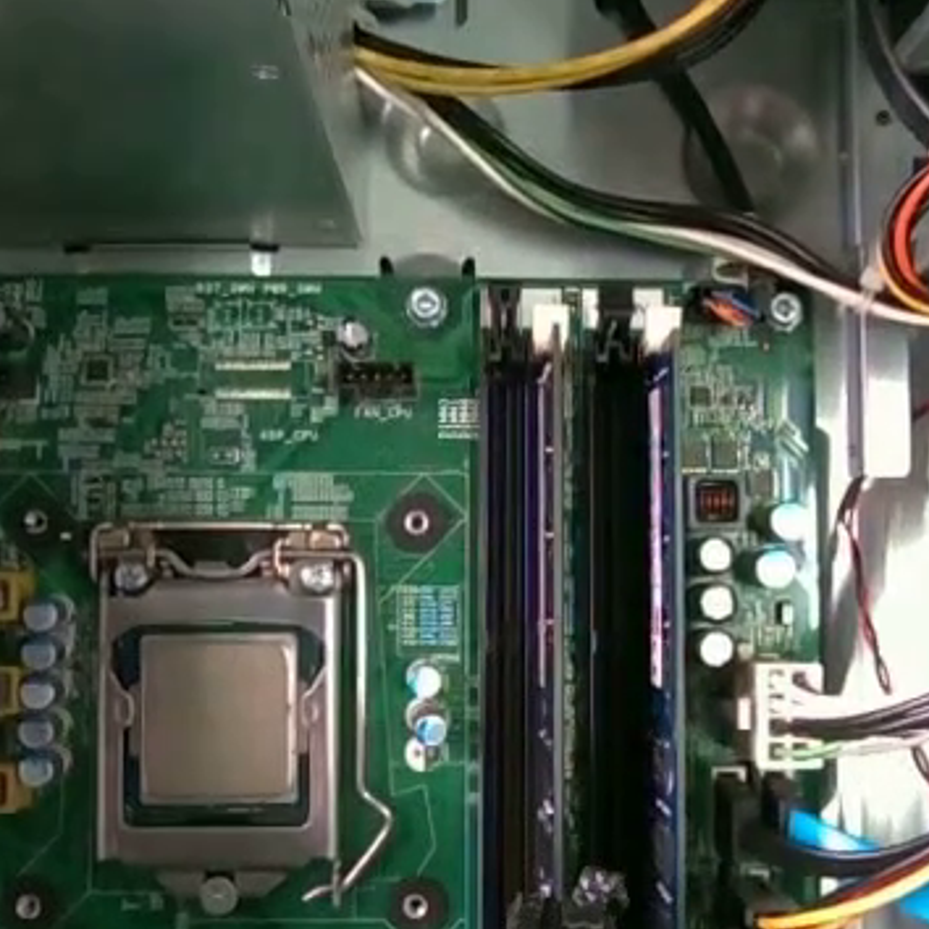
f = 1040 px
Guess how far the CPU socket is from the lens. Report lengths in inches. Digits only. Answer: 7.9
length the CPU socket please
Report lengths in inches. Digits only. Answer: 2.6
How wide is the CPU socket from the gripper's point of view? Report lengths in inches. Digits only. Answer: 1.8
